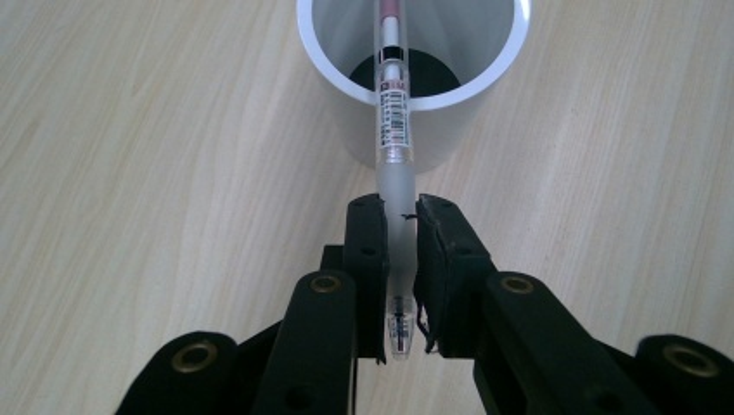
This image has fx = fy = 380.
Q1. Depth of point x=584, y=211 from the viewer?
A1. 215mm

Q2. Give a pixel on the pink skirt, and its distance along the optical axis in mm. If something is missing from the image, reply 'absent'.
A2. absent

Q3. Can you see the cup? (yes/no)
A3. Yes

